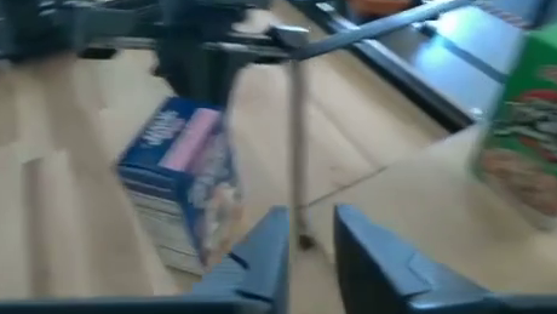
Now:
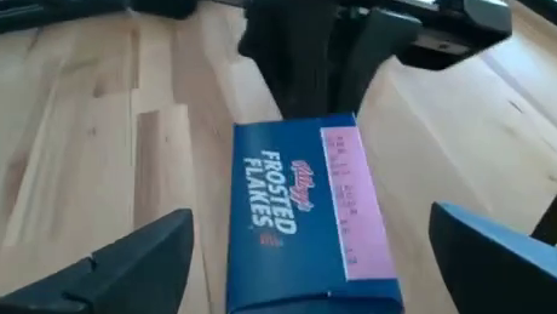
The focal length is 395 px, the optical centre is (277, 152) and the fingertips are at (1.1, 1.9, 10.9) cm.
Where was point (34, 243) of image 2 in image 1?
out of view
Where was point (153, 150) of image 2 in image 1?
[40, 193]
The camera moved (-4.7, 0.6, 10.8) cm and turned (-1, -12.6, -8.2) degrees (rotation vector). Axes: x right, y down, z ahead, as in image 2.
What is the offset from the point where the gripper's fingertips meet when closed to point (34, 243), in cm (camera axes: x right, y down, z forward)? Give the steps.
In image 1: out of view, so can't triangulate
Estimated depth ≈ 26.1 cm
Right of the camera ≈ -16.3 cm
Down from the camera ≈ 6.0 cm
From the fingertips = (right, down, depth) - fingertips = (-16.3, 6.0, 26.1) - (1.1, 1.9, 10.9) = (-17.4, 4.1, 15.2) cm
If I closed now, would that point be between the fingertips? no
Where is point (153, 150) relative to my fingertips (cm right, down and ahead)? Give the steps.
In image 1: (40, 193)
Lens distortion: small, but there's too little parallax to triangulate reliably
Estimated depth ≈ 31.3 cm
Right of the camera = (x - centre x) · depth / focal length = (153 - 277) · 31.3 / 395 = -9.8 cm
Down from the camera = (y - centre y) · depth / focal length = (150 - 152) · 31.3 / 395 = -0.2 cm
From the fingertips = (right, down, depth) - fingertips = (-9.8, -0.2, 31.3) - (1.1, 1.9, 10.9) = (-10.9, -2.1, 20.4) cm
If I closed now, would that point be between the fingertips? no
